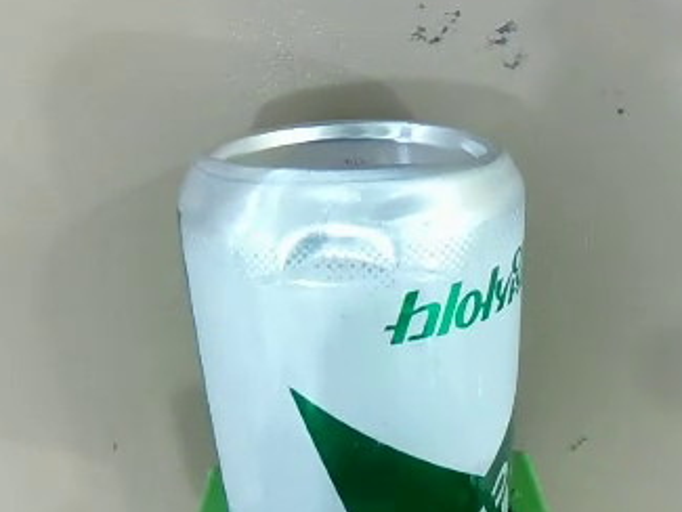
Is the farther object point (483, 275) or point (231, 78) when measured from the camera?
point (231, 78)

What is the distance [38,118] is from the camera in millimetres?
143

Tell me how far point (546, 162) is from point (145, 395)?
9.9 cm

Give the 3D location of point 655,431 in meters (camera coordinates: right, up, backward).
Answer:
(0.069, -0.039, -0.153)

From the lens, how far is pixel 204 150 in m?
0.142

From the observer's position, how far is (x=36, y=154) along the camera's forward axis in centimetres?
14.6

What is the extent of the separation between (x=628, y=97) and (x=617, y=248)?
0.030 meters

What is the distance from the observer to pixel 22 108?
0.143 metres

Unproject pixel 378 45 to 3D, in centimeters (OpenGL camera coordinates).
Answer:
(0.6, 3.8, -13.1)

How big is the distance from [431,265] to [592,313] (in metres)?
0.069

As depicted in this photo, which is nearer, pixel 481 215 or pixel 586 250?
pixel 481 215

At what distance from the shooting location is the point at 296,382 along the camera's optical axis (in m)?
0.095

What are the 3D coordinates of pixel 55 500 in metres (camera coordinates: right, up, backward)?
(-0.075, -0.063, -0.180)

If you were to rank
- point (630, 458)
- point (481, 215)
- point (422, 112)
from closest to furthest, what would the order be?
point (481, 215) < point (422, 112) < point (630, 458)

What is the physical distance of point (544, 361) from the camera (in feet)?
0.492

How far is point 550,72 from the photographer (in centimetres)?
12.9

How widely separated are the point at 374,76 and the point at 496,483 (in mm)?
73

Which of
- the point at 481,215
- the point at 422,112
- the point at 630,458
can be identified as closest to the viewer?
the point at 481,215

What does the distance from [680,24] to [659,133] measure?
21mm

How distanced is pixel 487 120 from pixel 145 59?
0.213 feet

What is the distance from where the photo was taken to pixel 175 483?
0.566 feet

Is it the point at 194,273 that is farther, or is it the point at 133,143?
the point at 133,143

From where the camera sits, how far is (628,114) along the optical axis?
0.130m
